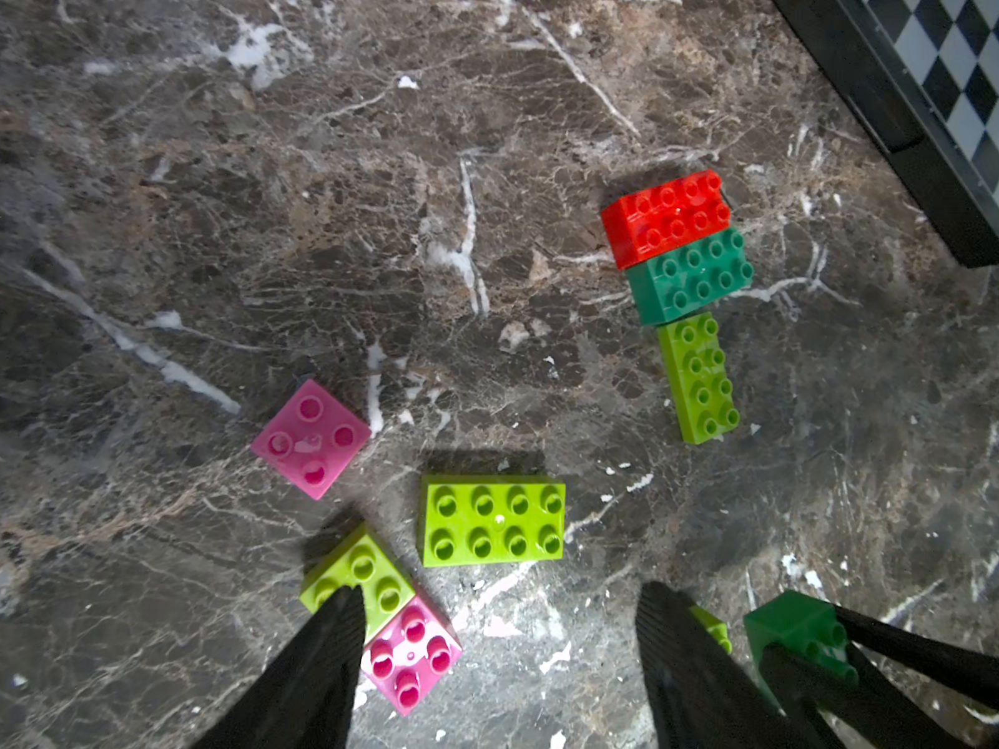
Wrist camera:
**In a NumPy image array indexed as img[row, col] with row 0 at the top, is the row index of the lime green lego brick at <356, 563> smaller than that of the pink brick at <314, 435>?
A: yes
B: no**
B

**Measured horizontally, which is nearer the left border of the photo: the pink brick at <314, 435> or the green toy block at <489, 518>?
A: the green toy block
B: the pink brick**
B

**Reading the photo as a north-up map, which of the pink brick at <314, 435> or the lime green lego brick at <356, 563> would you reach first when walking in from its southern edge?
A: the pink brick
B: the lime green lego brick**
B

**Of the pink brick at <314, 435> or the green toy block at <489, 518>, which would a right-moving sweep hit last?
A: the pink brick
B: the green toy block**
B

